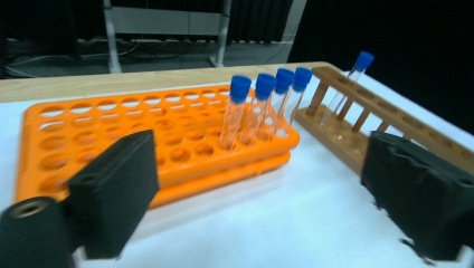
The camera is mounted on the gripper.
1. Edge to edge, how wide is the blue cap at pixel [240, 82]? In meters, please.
Looks like 0.014m.
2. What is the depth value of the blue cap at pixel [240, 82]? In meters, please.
Roughly 0.190m.
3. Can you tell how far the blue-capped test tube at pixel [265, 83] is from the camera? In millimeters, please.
Somewhere near 196mm.
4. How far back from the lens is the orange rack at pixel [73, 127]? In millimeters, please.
210mm, roughly.
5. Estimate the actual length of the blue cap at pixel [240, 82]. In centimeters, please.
It's about 2.1cm long.
